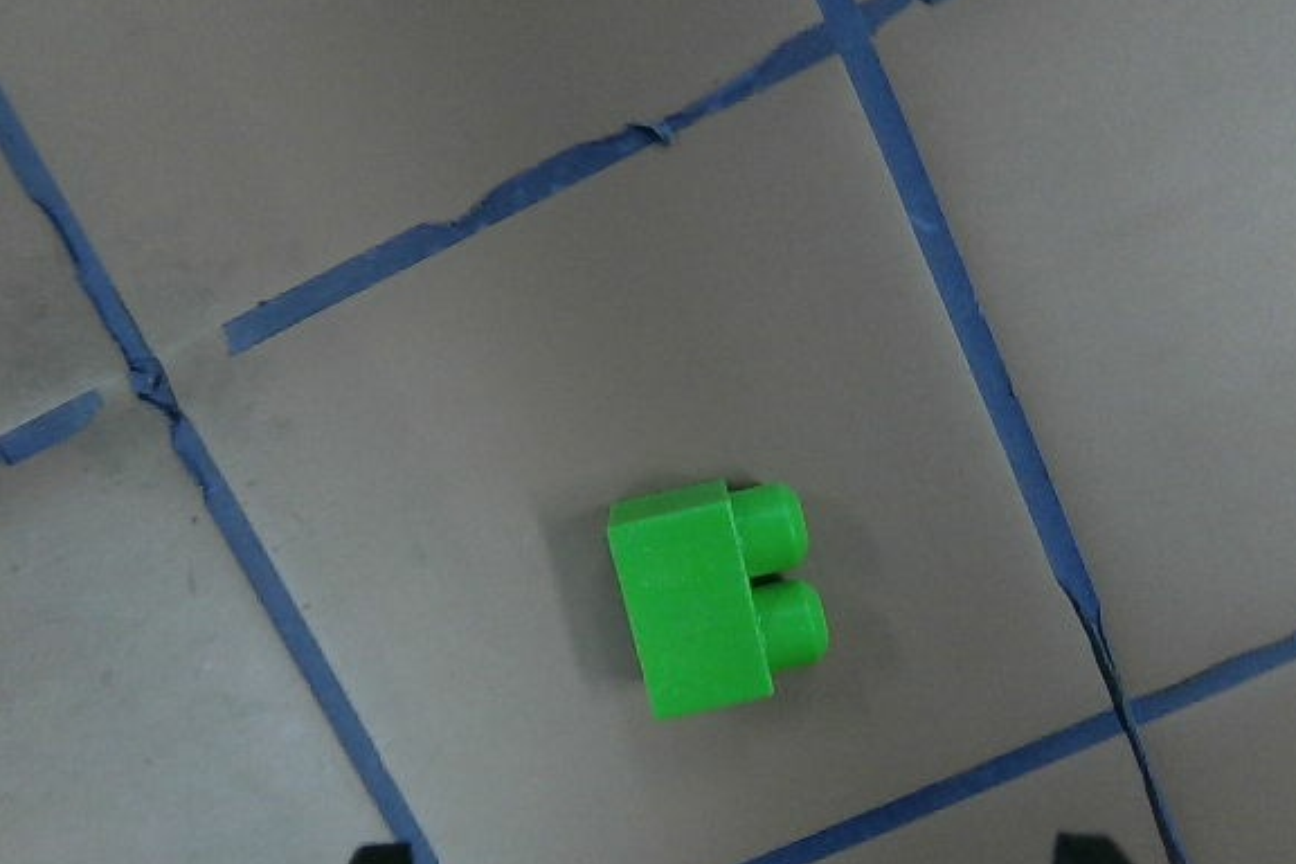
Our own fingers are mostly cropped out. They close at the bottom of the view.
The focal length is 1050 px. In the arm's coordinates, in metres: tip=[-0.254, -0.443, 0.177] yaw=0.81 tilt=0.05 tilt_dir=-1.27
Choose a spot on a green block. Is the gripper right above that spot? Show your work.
Green block: pixel (703, 599)
Going straight down, the gripper lands at: (703, 602)
Offset right in the image ≈ -0.001 m
Offset up in the image ≈ 0.001 m
Image right, in the arm's axes = (cos(yaw), sin(yaw)) = (cos(0.81), sin(0.81)) = (0.689, 0.724)
Image up, in the arm's axes = (-sin(yaw), cos(yaw)) = (-0.724, 0.689)
Move = offset right × image right + offset up × image up = -0.001 × (0.689, 0.724) + 0.001 × (-0.724, 0.689) = (-0.001, 0.000) m
Target = tip + move = (-0.254, -0.443) + (-0.001, 0.000) = (-0.255, -0.443) m
Length of the move = √((-0.001)² + 0.000²) = 0.001 m
Lined up (within 0.02 m)? 0.001 < 0.02, so yes
